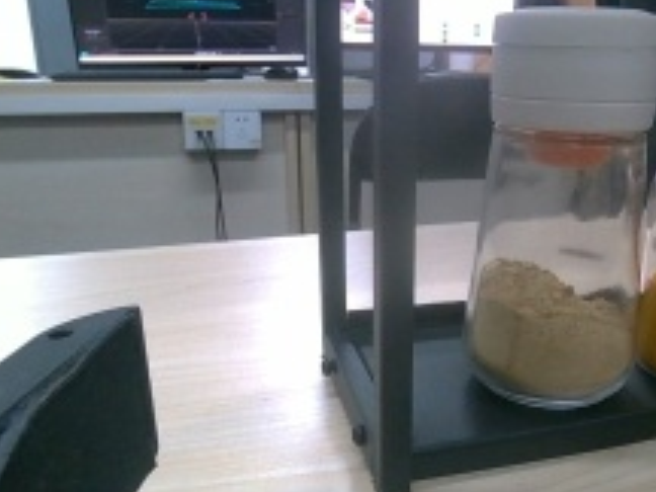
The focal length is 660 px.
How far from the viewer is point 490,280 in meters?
0.294

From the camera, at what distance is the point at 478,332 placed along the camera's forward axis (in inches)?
11.99

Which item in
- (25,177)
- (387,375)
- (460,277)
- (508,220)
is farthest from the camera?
(25,177)

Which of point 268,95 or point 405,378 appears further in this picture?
point 268,95

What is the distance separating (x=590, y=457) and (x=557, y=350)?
4.9 centimetres

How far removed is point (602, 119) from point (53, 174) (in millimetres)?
1483

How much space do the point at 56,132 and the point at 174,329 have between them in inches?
48.26

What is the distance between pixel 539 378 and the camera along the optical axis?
11.24 inches

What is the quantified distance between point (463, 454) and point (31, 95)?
145.2cm

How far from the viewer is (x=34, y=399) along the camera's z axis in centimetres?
7.2

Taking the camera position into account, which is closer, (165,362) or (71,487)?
(71,487)

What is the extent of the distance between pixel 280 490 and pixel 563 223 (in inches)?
6.30

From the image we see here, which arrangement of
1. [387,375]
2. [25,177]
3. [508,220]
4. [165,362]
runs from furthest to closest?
[25,177] → [165,362] → [508,220] → [387,375]

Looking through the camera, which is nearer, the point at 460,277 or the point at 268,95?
the point at 460,277

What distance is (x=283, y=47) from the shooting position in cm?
194.8

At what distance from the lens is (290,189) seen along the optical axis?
1.708m

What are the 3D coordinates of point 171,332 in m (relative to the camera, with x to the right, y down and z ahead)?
(-0.101, 0.057, 0.444)

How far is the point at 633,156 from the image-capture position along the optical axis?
0.271 meters

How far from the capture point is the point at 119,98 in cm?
153.7

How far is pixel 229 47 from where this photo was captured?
1910mm

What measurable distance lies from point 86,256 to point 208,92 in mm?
1019

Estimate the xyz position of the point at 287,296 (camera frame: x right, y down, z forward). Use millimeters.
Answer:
(-30, 39, 512)

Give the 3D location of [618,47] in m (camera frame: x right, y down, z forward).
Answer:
(0.111, -0.076, 0.247)
